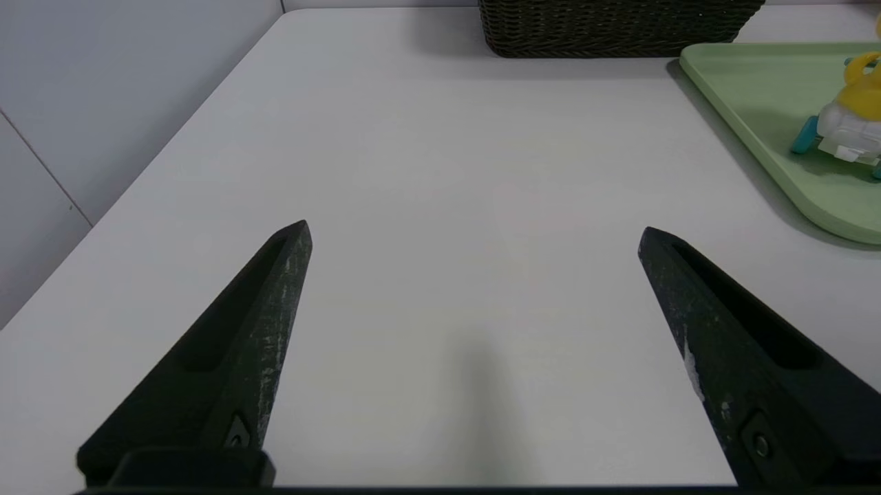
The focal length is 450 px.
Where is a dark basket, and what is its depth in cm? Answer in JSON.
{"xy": [533, 28], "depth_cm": 40.4}
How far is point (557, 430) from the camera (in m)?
0.174
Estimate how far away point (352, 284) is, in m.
0.231
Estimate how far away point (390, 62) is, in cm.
43.3
